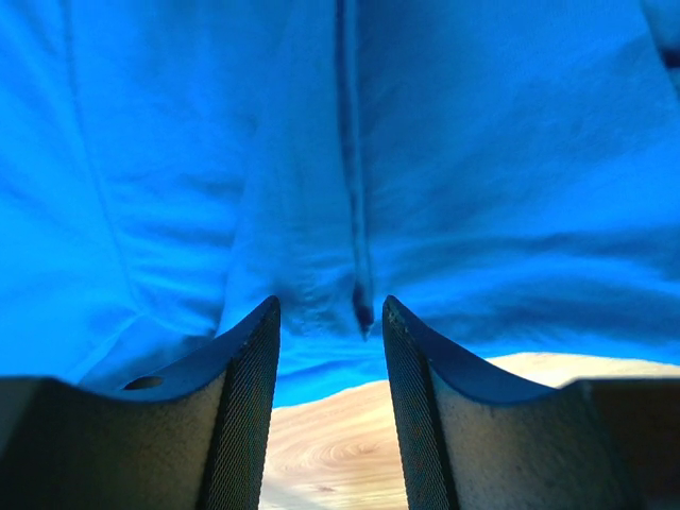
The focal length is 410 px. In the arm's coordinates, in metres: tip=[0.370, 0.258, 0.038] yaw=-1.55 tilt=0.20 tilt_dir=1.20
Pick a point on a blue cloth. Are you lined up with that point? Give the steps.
Blue cloth: at (187, 167)
Spot straight below the gripper: (335, 295)
Error right in the image ≈ -0.048 m
Error up in the image ≈ 0.048 m
Image right, in the arm's axes = (cos(yaw), sin(yaw)) = (cos(-1.55), sin(-1.55)) = (0.021, -1.000)
Image up, in the arm's axes = (-sin(yaw), cos(yaw)) = (1.000, 0.021)
Move = error right · image right + error up · image up = -0.048 · (0.021, -1.000) + 0.048 · (1.000, 0.021) = (0.047, 0.049) m
New position = tip + move = (0.370, 0.258) + (0.047, 0.049) = (0.417, 0.307) m
Length of the move = √(0.047² + 0.049²) = 0.068 m
Lined up (within 0.02 m)? 0.068 ≥ 0.02, so no
